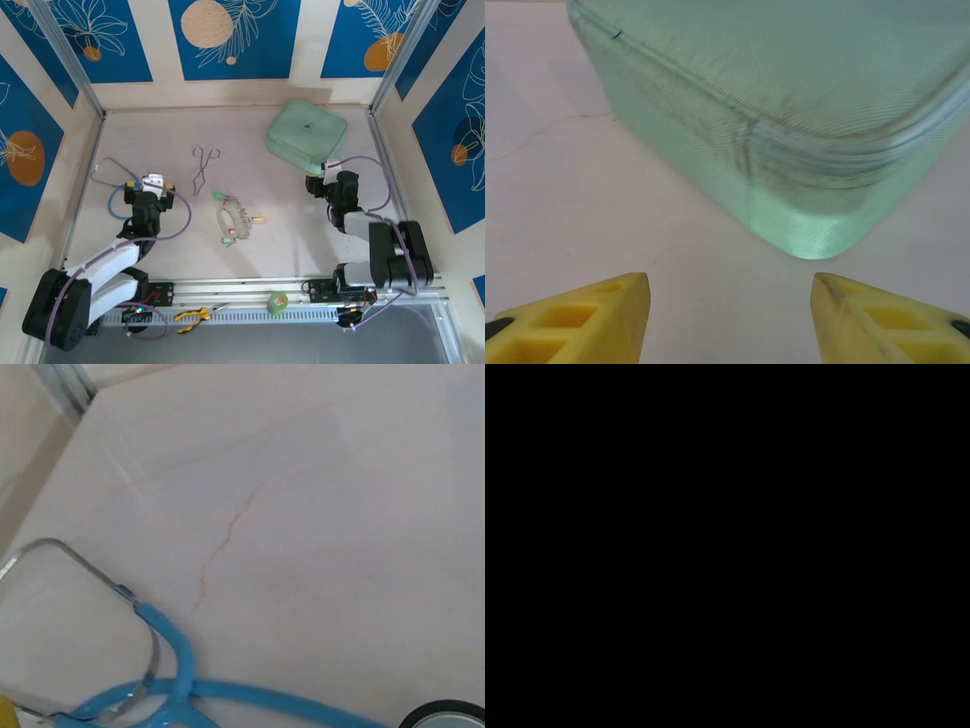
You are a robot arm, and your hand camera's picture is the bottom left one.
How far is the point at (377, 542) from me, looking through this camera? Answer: Looks like 26.1 cm.
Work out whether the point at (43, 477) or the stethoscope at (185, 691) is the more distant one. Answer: That's the point at (43, 477).
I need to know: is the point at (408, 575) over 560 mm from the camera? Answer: no
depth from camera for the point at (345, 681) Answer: It's about 21.8 cm away.
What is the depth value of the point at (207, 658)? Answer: Around 25.4 cm.
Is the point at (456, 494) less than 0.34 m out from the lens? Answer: yes
